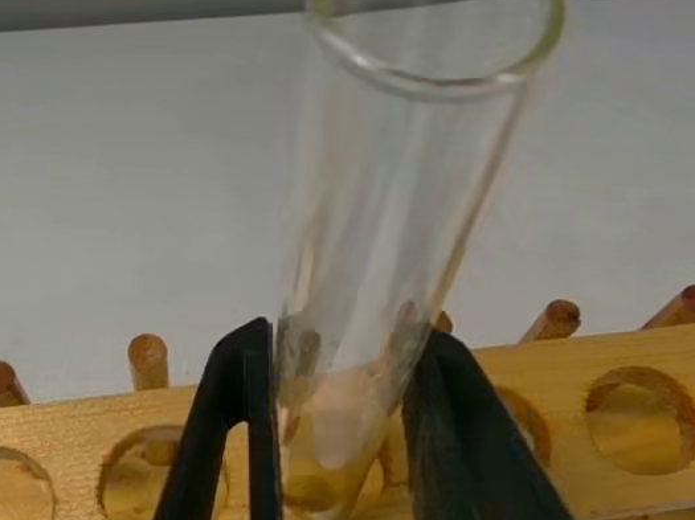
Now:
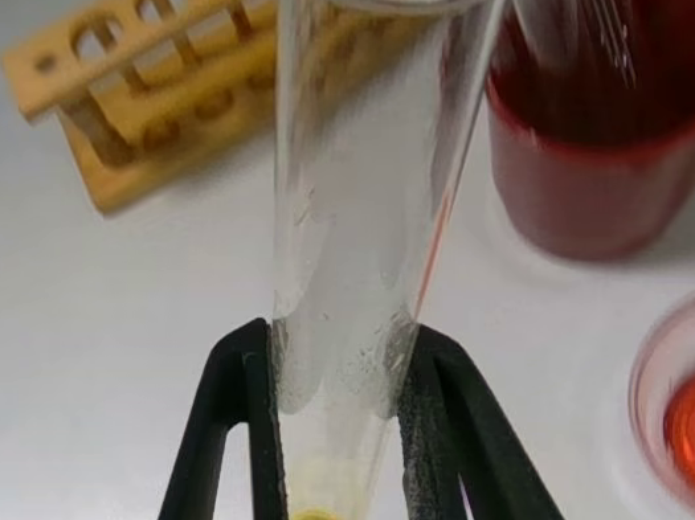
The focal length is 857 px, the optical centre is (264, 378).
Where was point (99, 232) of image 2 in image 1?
out of view
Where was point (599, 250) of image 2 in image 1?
out of view
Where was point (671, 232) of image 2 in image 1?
out of view
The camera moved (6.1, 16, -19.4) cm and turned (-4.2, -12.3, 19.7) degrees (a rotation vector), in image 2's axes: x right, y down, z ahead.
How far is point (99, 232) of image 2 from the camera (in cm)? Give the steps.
Match in image 1: out of view, so can't triangulate
Estimated depth ≈ 42.4 cm
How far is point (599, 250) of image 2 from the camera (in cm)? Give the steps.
Match in image 1: out of view, so can't triangulate
Estimated depth ≈ 33.5 cm
